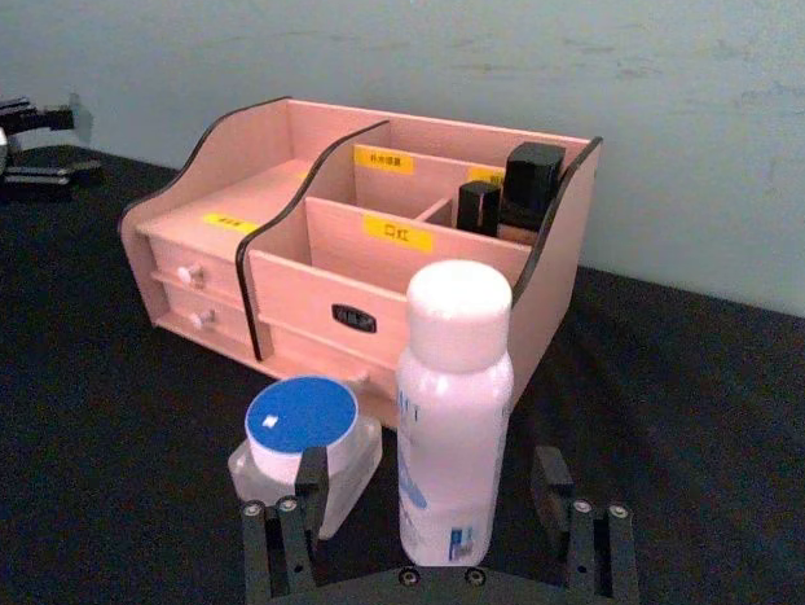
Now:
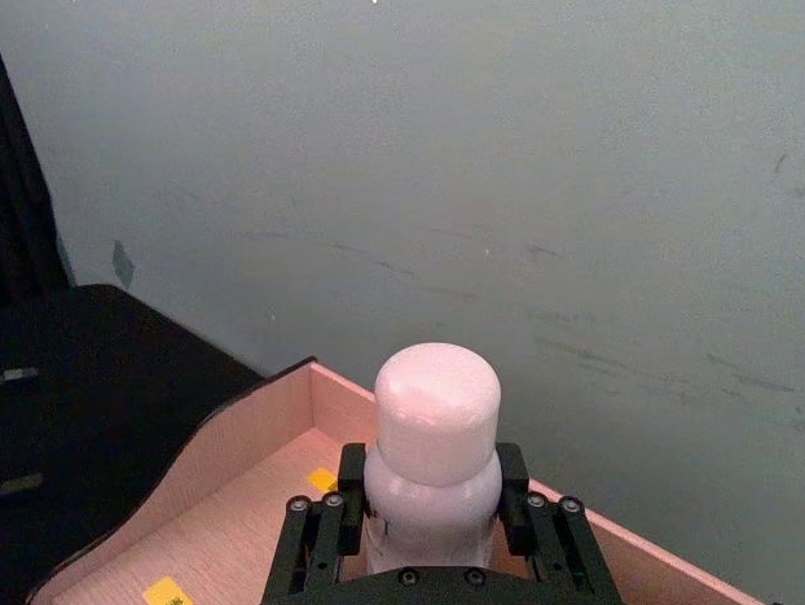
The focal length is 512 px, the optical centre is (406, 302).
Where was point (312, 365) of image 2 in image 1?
[289, 101]
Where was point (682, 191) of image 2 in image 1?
out of view
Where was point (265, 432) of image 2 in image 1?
[261, 148]
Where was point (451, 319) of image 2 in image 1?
[389, 70]
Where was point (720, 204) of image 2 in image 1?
out of view
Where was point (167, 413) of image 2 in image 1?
hidden
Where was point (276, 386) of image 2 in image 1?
[265, 110]
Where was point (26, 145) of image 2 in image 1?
out of view
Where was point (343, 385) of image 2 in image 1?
[316, 105]
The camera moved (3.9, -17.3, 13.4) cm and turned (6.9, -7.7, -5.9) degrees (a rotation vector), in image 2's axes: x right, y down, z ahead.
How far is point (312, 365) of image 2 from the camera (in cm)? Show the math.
Same point in image 1: (289, 101)
Lens distortion: small
Without the rotation = (289, 101) rotated by (-6.9, 7.7, 5.9) degrees = (380, 165)
Shift in y = 165 - 365 = -200 px
Pixels from centre = 165 - 302 = -137 px
Depth = (focal length * move down - pixels from centre * move ahead) / shift = (512 * (-17.3) - (-137) * 13.4) / (-200) = (-8857.6 - (-1835.8)) / (-200) = -7021.8 / (-200) = 35.1 cm
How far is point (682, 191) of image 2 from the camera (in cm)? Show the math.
Same point in image 1: out of view, so can't triangulate
Estimated depth ~ 25.1 cm
